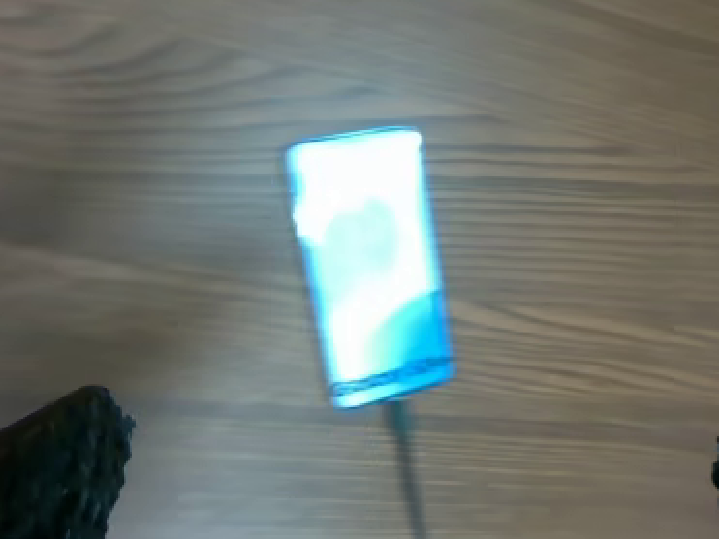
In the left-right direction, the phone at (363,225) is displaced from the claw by 4 centimeters to the left.
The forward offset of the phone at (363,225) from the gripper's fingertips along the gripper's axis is 25 centimeters.
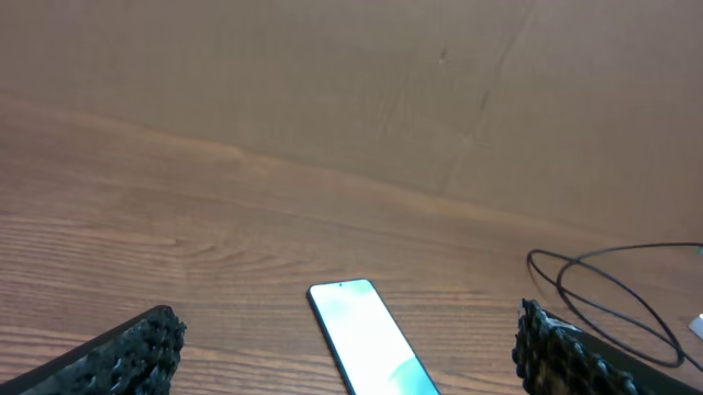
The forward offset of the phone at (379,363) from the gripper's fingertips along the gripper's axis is 14 centimeters.
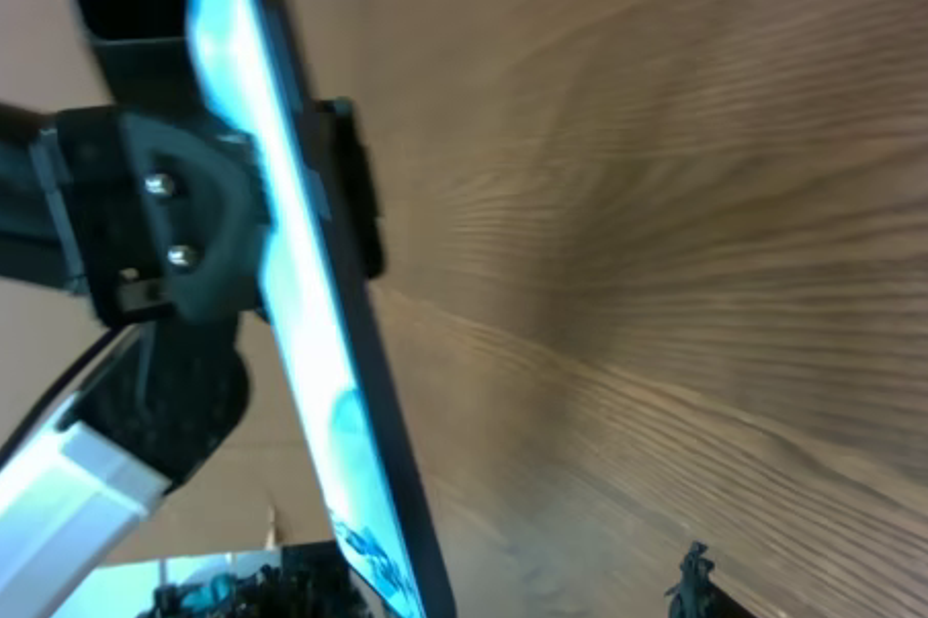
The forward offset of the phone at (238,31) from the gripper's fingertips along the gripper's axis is 7 centimeters.
